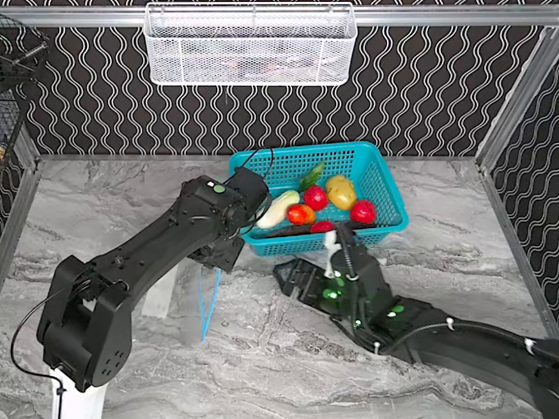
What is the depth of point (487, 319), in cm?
94.7
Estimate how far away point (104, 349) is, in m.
0.500
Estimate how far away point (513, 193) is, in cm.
114.7
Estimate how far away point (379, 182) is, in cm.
107.7
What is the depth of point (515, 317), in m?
0.957
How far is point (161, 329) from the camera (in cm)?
94.2
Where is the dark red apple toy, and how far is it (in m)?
(316, 198), 1.078 m
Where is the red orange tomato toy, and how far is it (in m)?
(298, 214), 1.045 m
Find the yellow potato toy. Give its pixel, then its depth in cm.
(340, 191), 110.3 cm
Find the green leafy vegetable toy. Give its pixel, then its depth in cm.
(310, 180), 111.6 cm
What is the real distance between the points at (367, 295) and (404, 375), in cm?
31.2
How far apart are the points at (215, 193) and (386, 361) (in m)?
0.508
